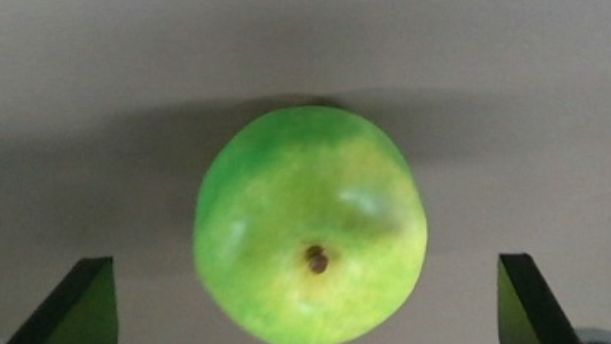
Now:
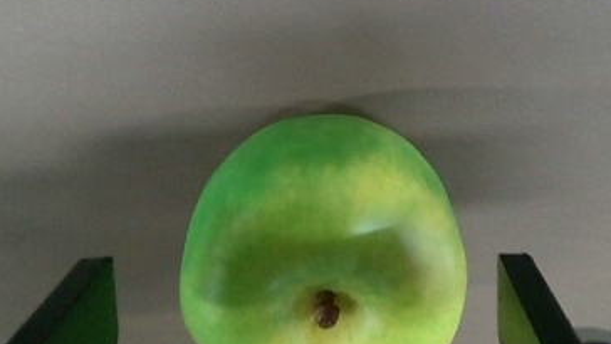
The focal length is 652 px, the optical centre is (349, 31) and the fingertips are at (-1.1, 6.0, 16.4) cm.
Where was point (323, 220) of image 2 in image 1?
[319, 186]
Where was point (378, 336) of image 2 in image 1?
[357, 280]
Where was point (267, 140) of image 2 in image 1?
[269, 123]
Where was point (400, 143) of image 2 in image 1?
[377, 129]
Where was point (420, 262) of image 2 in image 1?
[393, 222]
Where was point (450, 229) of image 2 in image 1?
[415, 197]
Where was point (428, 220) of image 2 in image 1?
[400, 190]
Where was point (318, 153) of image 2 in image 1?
[313, 135]
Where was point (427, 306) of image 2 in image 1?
[397, 256]
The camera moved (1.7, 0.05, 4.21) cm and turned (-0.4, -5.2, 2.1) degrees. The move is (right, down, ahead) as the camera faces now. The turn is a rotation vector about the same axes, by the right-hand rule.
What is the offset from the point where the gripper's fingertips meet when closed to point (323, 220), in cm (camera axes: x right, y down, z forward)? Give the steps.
Match in image 1: (319, 186)
Lens distortion: small
With the camera's turn undone = (319, 186) rotated by (0.4, 5.2, -2.1) degrees = (384, 181)
Shift in x = 384 − 323 = 61 px
Pixels from centre = 384 − 349 = 35 px
Depth = (focal length × move right − pixels from centre × move ahead) / shift = (652 × 1.7 − 35 × 4.21) / 61 = (1108.4 − 147.35) / 61 = 961.05 / 61 = 15.8 cm
Right of the camera = (x − centre x) × depth / focal length = (323 − 349) × 15.8 / 652 = -0.6 cm
Down from the camera = (y − centre y) × depth / focal length = (220 − 31) × 15.8 / 652 = 4.6 cm
Offset = (right, down, depth) − fingertips = (-0.6, 4.6, 15.8) − (-1.1, 6.0, 16.4) = (0.5, -1.4, -0.6) cm
Between the fingers? maybe
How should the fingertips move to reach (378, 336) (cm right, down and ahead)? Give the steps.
Match in image 1: (357, 280)
Lens distortion: small
With the camera's turn undone = (357, 280) rotated by (0.4, 5.2, -2.1) degrees = (425, 275)
Shift in y = 275 − 336 = -61 px
Pixels from centre = 275 − 31 = 244 px
Depth = (focal length × move down − pixels from centre × move ahead) / shift = (652 × 0.05 − 244 × 4.21) / (-61) = (32.6 − 1027.24) / (-61) = -994.64 / (-61) = 16.3 cm
Right of the camera = (x − centre x) × depth / focal length = (378 − 349) × 16.3 / 652 = 0.7 cm
Down from the camera = (y − centre y) × depth / focal length = (336 − 31) × 16.3 / 652 = 7.6 cm
Offset = (right, down, depth) − fingertips = (0.7, 7.6, 16.3) − (-1.1, 6.0, 16.4) = (1.8, 1.6, -0.1) cm
Between the fingers? maybe
